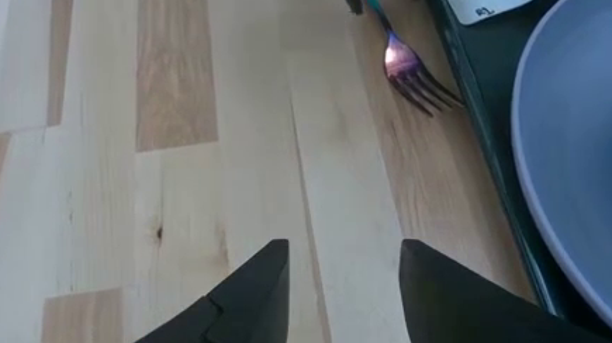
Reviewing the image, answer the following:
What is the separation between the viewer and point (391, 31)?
0.28 metres

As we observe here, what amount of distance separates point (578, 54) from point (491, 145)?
0.07 meters

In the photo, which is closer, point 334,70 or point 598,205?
point 598,205

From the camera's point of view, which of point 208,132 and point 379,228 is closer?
point 379,228

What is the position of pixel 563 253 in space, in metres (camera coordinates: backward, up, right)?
(-0.182, -0.034, 0.106)

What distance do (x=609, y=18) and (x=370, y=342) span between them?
0.22 metres

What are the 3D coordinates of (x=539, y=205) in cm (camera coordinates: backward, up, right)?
(-19.5, -1.5, 10.2)

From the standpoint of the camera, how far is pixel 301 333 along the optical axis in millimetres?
203

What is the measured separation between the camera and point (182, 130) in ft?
0.85

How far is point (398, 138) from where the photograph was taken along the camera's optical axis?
0.25 m

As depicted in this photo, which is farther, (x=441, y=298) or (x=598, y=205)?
(x=598, y=205)

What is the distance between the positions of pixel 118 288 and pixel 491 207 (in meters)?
0.19

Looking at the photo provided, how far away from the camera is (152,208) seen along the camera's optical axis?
23.7 cm

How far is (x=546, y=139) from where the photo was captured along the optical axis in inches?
8.75

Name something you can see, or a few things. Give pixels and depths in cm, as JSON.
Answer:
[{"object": "fork", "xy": [414, 80], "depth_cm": 26.8}]

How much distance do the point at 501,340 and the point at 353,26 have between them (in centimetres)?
26.3

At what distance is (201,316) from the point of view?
6.5cm

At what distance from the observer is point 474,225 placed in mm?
225
